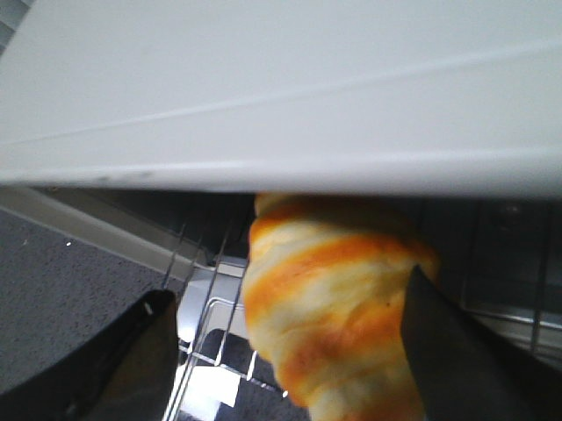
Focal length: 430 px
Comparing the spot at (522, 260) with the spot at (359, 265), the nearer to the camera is the spot at (359, 265).
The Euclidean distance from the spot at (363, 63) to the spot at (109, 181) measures 6.0cm.
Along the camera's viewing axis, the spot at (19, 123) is 13.7cm out.
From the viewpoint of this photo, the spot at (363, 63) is 6.0cm away.
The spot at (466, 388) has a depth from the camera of 8.0cm.
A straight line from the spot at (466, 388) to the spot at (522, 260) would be 14.4cm long.
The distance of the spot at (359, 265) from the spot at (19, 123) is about 11.4cm.
